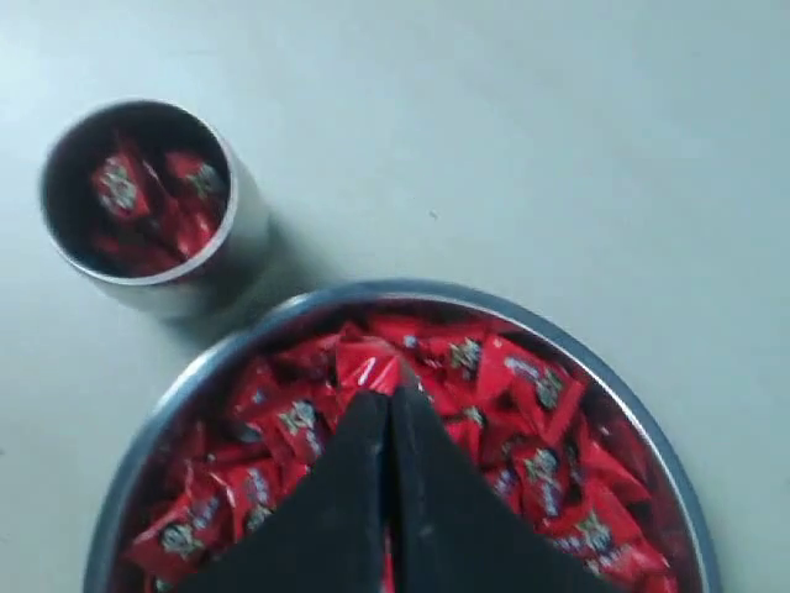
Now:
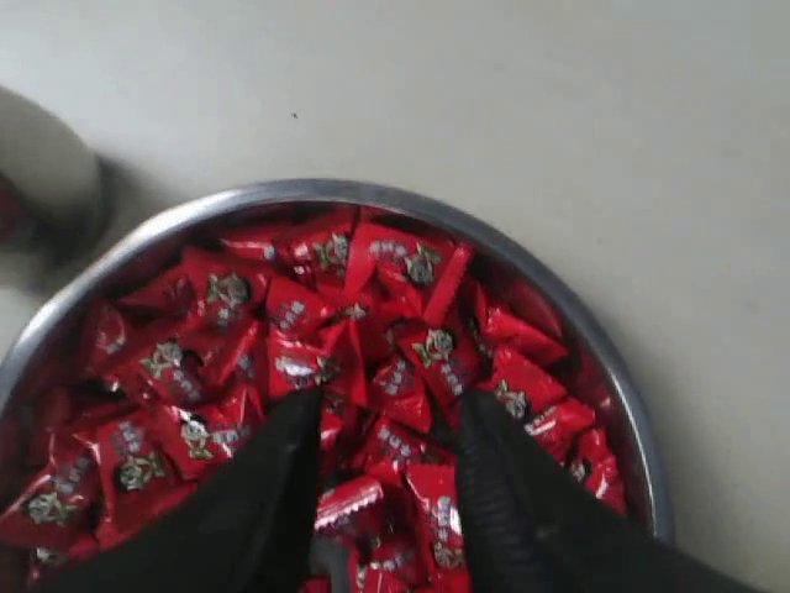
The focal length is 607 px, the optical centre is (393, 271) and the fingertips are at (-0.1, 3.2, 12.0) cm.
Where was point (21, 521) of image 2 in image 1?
[154, 547]
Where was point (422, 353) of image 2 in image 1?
[530, 469]
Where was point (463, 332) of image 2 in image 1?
[562, 457]
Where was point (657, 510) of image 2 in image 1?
out of view
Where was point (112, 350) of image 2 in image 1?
[258, 399]
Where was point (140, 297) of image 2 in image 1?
[291, 356]
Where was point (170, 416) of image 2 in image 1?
[302, 475]
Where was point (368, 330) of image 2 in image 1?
[487, 436]
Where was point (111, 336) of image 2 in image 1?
[259, 386]
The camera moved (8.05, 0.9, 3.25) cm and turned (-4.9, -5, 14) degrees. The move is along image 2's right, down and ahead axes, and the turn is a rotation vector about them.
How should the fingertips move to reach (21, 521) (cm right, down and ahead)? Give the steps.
Same point in image 1: (154, 547)
Lens distortion: small
Without the rotation = (154, 547) rotated by (4.9, 5, -14) degrees = (283, 521)
Disparity in x = 283 − 21 = 262 px
Pixels from centre = 283 − 393 = -110 px
Depth = (focal length × move right − pixels from centre × move ahead) / disparity = (607 × 8.05 − (-110) × 3.25) / 262 = (4886.35 − (-357.5)) / 262 = 5243.85 / 262 = 20.0 cm
Right of the camera ≈ -12.1 cm
Down from the camera ≈ 8.2 cm
From the fingertips = (right, down, depth) − fingertips = (-12.1, 8.2, 20.0) − (-0.1, 3.2, 12.0) = (-12.0, 5.0, 8.0) cm
Is that point where the fingertips would close? no
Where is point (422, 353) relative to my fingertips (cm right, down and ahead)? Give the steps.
Same point in image 1: (530, 469)
Lens distortion: small
Without the rotation = (530, 469) rotated by (4.9, 5, -14) degrees = (621, 373)
Disparity in x = 621 − 422 = 199 px
Pixels from centre = 621 − 393 = 228 px
Depth = (focal length × move right − pixels from centre × move ahead) / disparity = (607 × 8.05 − 228 × 3.25) / 199 = (4886.35 − 741) / 199 = 4145.35 / 199 = 20.8 cm
Right of the camera = (x − centre x) × depth / focal length = (422 − 393) × 20.8 / 607 = 1.0 cm
Down from the camera = (y − centre y) × depth / focal length = (353 − 271) × 20.8 / 607 = 2.8 cm
From the fingertips = (right, down, depth) − fingertips = (1.0, 2.8, 20.8) − (-0.1, 3.2, 12.0) = (1.1, -0.4, 8.8) cm
Is that point where the fingertips would close? no
